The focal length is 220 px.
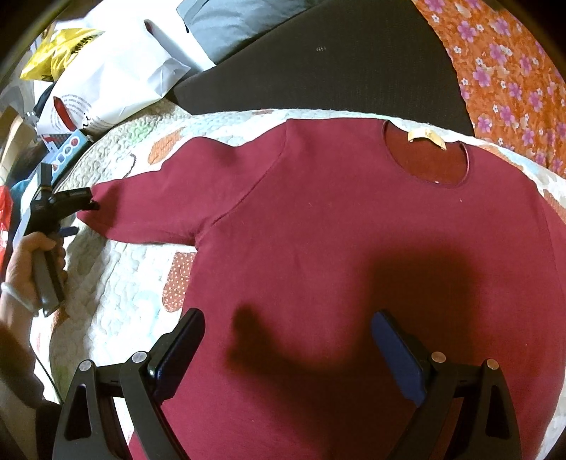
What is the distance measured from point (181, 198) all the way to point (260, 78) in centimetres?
28.8

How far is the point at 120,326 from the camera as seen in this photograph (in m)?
0.17

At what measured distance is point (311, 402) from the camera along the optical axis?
10.1cm

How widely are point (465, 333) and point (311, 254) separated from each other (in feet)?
0.39

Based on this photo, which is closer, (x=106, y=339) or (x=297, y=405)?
(x=297, y=405)

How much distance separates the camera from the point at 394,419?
0.08 metres

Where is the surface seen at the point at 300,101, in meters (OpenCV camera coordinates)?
(0.028, -0.261, 0.316)

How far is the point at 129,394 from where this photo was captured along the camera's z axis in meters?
0.04

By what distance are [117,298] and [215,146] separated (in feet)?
0.67

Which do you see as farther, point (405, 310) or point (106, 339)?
point (106, 339)

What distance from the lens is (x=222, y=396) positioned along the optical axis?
0.366 feet

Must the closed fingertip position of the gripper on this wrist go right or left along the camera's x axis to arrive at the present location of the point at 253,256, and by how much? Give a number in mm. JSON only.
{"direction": "left", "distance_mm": 24}

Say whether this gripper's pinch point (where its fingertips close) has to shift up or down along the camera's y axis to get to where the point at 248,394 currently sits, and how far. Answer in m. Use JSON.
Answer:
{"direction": "down", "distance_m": 0.049}

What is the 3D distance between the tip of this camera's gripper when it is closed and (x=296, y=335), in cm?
1.6

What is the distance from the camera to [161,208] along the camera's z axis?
20.5 cm

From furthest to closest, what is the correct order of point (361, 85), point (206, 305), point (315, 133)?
point (361, 85) > point (315, 133) > point (206, 305)

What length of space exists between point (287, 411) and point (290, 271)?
0.296ft

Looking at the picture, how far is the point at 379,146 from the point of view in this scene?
0.19 metres

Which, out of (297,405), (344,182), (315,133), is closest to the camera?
(297,405)

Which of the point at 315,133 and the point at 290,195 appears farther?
the point at 315,133

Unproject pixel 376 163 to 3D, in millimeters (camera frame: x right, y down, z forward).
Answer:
(85, -82, 180)

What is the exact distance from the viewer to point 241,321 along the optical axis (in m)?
0.14

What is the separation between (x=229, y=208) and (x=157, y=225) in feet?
0.28

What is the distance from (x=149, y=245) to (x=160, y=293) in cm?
6.8

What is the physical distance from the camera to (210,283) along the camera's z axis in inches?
6.19

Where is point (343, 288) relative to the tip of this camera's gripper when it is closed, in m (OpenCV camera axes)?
(0.036, -0.013, 0.003)

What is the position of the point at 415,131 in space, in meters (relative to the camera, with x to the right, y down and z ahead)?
(0.148, -0.136, 0.188)
